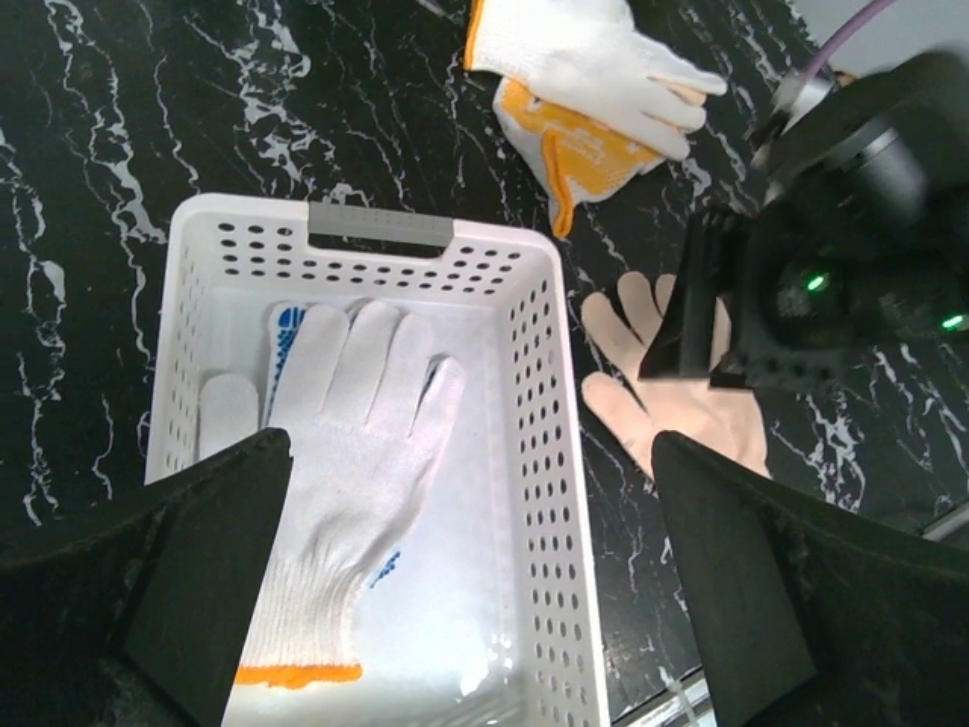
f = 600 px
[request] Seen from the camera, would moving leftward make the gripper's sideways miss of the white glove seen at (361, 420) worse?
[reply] no
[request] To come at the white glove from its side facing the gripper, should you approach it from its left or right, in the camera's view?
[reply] right
